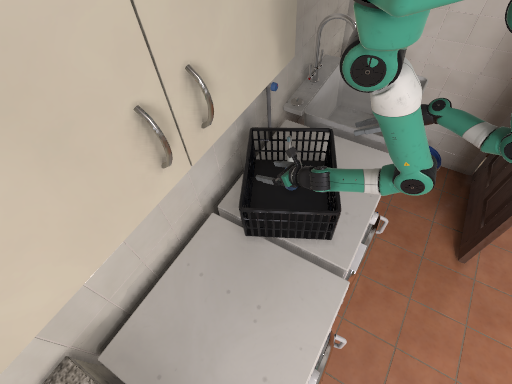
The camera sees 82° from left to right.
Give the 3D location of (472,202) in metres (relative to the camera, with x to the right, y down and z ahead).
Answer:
(1.470, 0.071, 2.006)

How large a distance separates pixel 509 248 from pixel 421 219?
0.526 m

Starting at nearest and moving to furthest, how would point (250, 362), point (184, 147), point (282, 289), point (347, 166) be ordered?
point (184, 147)
point (250, 362)
point (282, 289)
point (347, 166)

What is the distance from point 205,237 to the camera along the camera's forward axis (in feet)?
3.657

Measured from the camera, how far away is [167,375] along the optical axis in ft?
2.806

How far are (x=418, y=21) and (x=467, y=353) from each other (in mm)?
1813

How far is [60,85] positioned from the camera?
278 mm

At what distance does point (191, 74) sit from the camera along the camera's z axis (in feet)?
1.352

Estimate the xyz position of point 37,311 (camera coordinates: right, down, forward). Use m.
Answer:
(-0.262, 0.143, 0.354)

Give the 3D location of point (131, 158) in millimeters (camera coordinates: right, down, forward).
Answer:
(-164, -44, 389)

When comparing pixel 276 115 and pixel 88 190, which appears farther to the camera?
pixel 276 115

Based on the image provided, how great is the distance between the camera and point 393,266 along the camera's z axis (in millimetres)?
1866

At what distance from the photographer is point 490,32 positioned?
1.573 meters

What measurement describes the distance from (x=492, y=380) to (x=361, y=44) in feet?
6.121

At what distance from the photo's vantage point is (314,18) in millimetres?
1462

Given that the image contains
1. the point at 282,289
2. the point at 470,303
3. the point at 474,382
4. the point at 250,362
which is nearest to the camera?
the point at 250,362

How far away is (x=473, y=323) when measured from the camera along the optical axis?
1.646 meters

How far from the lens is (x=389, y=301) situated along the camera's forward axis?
68.64 inches

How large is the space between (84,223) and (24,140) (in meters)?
0.127

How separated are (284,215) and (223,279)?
33.1 centimetres

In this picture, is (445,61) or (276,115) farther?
(445,61)

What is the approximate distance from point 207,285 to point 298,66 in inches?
45.65
